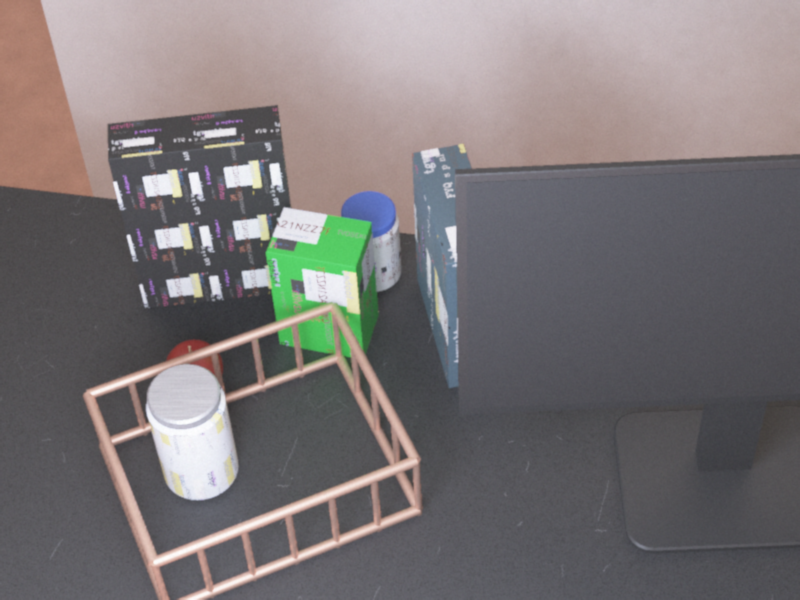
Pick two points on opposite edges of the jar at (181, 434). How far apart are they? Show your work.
True size ≈ 7.7 cm
Edges: (155, 441), (229, 422)
Apparent size = √((229 - 155)² + (441 - 422)²) = 76 px
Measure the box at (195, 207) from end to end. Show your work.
True size ≈ 18.0 cm
Edges: (122, 216), (289, 197)
Apparent size = √((289 - 122)² + (216 - 197)²) = 168 px
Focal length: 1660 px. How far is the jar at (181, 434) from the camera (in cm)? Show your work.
Distance = focal length · true size / apparent size = 1660 · 7.7 / 76 = 168.2 cm
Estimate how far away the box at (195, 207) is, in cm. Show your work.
Distance = focal length · true size / apparent size = 1660 · 18.0 / 168 = 177.9 cm
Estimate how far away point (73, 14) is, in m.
2.277
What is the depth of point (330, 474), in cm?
175.5
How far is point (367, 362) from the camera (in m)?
1.717
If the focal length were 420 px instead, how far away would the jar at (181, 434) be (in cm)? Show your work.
Distance = focal length · true size / apparent size = 420 · 7.7 / 76 = 42.6 cm
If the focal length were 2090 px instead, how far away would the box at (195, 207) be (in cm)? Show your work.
Distance = focal length · true size / apparent size = 2090 · 18.0 / 168 = 223.9 cm
